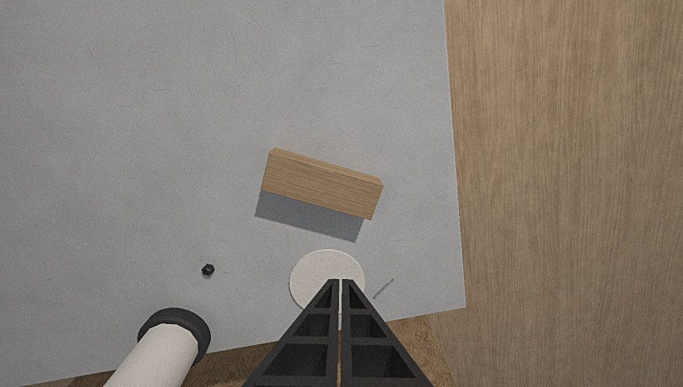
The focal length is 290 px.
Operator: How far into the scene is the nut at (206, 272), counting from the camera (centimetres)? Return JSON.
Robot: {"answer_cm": 38.0}
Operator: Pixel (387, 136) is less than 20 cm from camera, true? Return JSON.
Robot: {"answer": false}
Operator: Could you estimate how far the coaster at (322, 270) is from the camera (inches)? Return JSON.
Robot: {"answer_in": 15.1}
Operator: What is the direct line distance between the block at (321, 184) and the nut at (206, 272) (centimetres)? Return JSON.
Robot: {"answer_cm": 19.9}
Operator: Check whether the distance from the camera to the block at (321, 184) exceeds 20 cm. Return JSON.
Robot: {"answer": true}
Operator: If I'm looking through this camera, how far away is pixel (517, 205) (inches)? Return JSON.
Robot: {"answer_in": 54.2}
